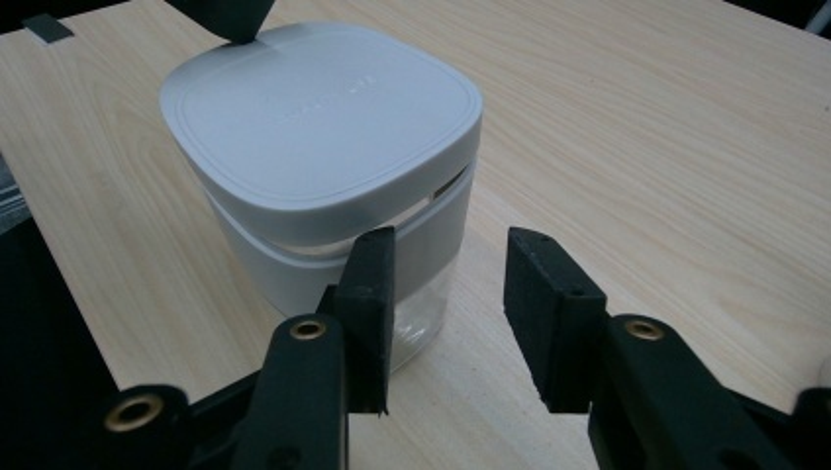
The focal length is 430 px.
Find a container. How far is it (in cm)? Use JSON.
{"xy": [322, 118], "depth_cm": 11.2}
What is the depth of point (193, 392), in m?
0.180
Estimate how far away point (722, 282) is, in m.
0.225
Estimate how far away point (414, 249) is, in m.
0.118
